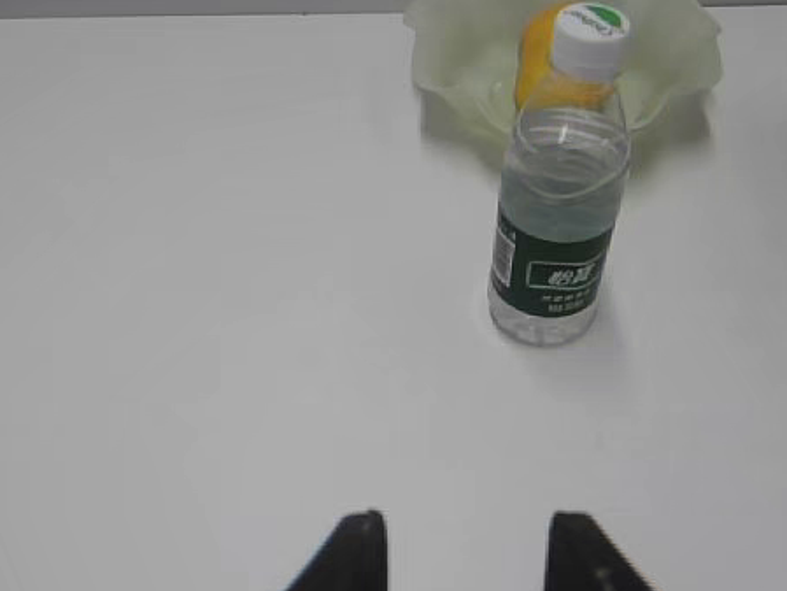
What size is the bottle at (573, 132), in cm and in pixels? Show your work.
Physical size ≈ 16.8 cm
Endpoints: (525, 340), (603, 6)
Size in the image = √((603 - 525)² + (340 - 6)²) = 343 px
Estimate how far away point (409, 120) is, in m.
0.59
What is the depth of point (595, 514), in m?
0.39
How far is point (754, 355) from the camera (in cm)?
45.3
